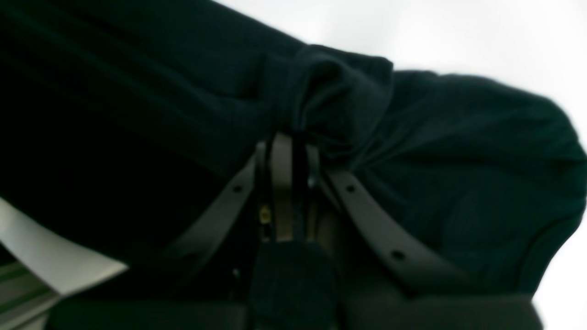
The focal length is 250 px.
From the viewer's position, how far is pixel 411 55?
197 millimetres

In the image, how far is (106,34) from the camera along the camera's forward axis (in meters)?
0.159

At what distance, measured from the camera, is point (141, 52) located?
0.526ft

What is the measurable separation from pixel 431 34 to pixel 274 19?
12.4cm

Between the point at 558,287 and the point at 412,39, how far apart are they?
230 mm

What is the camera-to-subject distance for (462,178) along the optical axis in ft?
0.552

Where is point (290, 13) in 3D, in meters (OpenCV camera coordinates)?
(-0.003, -0.118, 0.195)

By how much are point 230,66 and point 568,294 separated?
1.022 ft

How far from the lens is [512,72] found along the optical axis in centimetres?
19.9

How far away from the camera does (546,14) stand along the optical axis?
19.9cm

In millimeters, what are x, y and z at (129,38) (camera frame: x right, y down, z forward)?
(-106, -81, 160)

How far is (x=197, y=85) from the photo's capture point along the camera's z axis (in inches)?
6.35

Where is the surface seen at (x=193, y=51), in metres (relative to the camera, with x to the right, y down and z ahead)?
(-0.065, -0.074, 0.162)

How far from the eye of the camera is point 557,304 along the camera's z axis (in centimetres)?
19.6

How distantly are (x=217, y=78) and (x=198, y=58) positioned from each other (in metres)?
0.018

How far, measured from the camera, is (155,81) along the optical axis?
6.31 inches

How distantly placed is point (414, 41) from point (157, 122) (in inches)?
7.82
